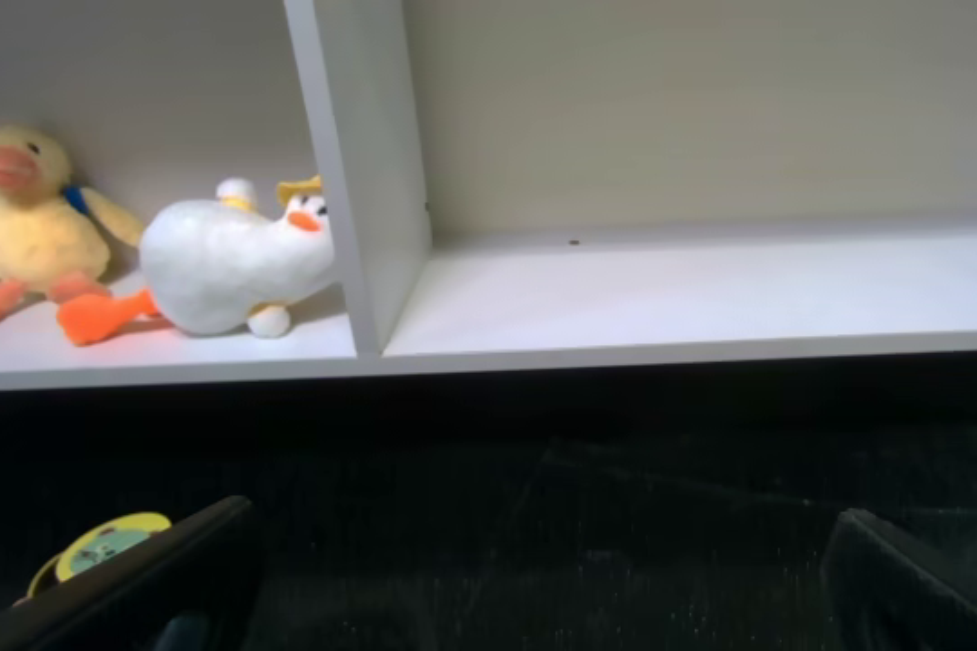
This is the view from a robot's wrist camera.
Query: To grab the yellow plush duck @ 47,252 from the side while staying clear of the white plush duck @ 232,263, approach from its right or left side, camera's view?
Result: left
Query: With respect to the yellow plush duck @ 47,252, does a rightward slide of the gripper in the camera image move it away from it or toward it?
Result: away from it
Query: Suppose the image is mirrored across its horizontal midline. Is the white plush duck @ 232,263 then right or left of centre?
Result: left
